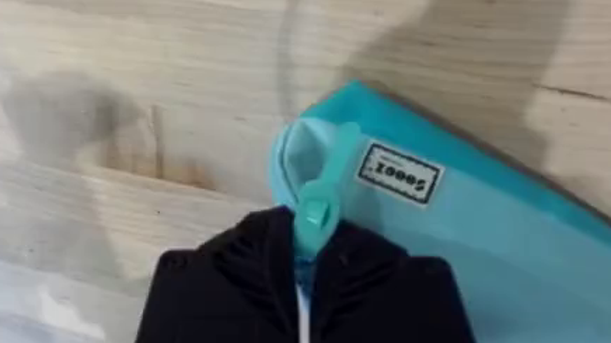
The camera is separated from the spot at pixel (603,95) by 23.7 centimeters.
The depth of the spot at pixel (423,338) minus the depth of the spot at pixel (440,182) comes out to -7.7 centimeters.
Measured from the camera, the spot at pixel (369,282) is 15.7 centimeters away.
